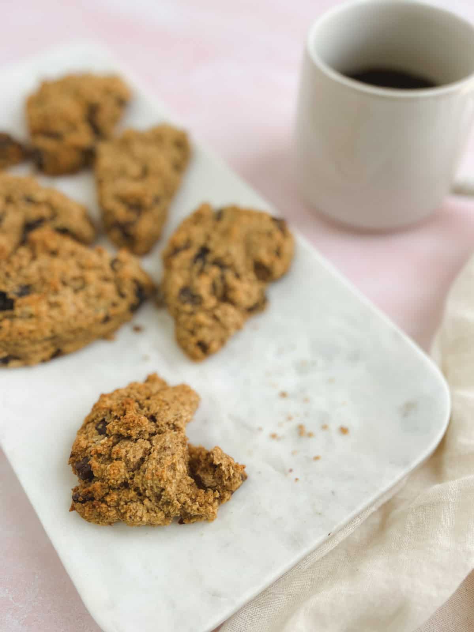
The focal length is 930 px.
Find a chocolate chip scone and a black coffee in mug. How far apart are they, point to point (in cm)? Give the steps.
Chocolate chip scone: at (148, 459), depth ≈ 36.9 cm
Black coffee in mug: at (390, 78), depth ≈ 47.3 cm
Difference in the image plane ≈ 21.1 cm
Depth difference = 47.3 − 36.9 = 10.4 cm
Total distance = √(difference in the image plane² + depth difference²) = √(21.1² + 10.4²) = 23.5 cm
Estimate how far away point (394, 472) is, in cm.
38.3
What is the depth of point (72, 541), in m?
0.364
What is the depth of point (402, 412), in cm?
39.8
